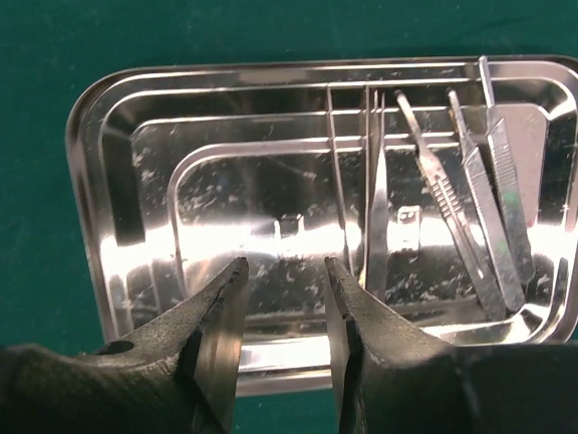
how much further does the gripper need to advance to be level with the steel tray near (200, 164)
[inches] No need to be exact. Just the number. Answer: 2
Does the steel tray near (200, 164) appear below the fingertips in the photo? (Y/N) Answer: N
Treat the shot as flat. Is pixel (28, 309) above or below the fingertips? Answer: below
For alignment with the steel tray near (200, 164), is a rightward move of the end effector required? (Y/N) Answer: N
